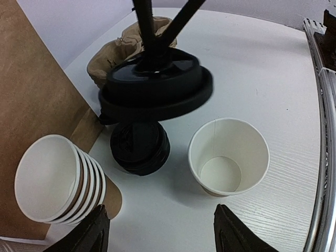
Prompt: Work out how far the cup at (222,170) is from the camera's viewpoint. Use centimetres. Reply in plain English.
Response: The camera is separated from the cup at (222,170) by 25cm.

Prompt: how far left-right is the cup at (222,170) relative to the hand
Use centimetres. Reply in plain English.
Response: The left/right displacement of the cup at (222,170) relative to the tool tip is 9cm right.

